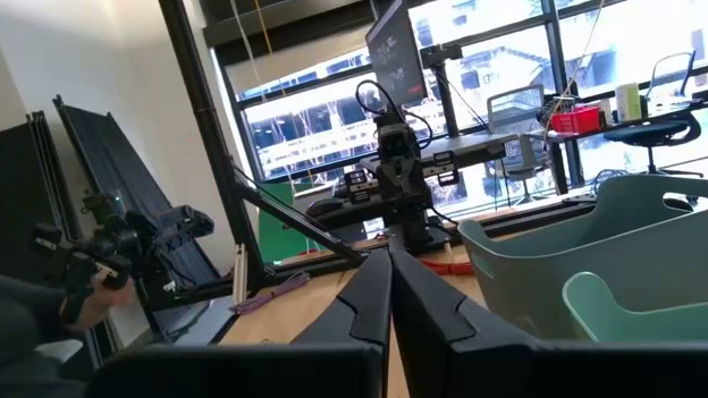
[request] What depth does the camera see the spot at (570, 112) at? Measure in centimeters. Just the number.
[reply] 225.5
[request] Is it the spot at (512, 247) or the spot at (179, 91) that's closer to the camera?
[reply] spot at (512, 247)
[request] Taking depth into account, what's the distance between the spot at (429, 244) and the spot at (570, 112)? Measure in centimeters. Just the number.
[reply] 201.9
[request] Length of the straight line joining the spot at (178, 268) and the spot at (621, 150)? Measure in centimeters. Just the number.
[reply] 349.0
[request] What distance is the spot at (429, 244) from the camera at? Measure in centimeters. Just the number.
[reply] 75.2
